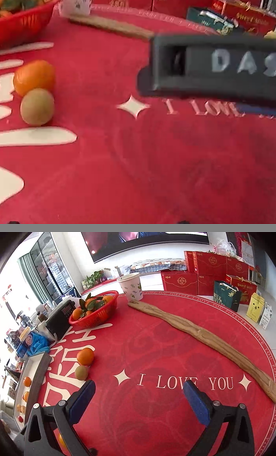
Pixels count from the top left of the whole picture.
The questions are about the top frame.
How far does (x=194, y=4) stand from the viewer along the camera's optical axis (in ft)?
4.429

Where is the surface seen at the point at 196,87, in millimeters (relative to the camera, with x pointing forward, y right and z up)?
(75, 19, 8)

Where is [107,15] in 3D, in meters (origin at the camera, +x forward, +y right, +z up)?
(0.385, -0.045, 0.165)

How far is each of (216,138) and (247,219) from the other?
0.070 meters

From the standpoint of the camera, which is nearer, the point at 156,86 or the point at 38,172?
the point at 156,86

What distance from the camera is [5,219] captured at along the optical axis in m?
0.110

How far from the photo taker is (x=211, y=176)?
15.8cm

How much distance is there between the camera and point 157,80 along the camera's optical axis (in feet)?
0.260

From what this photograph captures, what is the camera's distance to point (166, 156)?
16.5 cm

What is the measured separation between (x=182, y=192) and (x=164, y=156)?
3.0 cm

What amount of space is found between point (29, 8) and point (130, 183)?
23.8 cm

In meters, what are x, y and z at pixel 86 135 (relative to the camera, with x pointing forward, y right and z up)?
(0.169, -0.037, -0.017)

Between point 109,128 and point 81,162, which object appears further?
point 109,128

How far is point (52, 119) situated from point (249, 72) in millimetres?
149

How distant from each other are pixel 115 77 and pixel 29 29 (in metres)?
0.128

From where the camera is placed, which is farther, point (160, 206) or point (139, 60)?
point (139, 60)

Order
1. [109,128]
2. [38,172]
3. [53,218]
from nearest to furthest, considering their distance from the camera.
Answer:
[53,218], [38,172], [109,128]

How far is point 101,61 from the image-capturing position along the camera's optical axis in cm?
25.4

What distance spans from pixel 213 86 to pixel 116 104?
0.440 feet

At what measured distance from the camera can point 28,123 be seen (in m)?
0.162

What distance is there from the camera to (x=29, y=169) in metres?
0.139

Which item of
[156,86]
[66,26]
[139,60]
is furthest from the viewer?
[66,26]

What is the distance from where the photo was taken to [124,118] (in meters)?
0.188
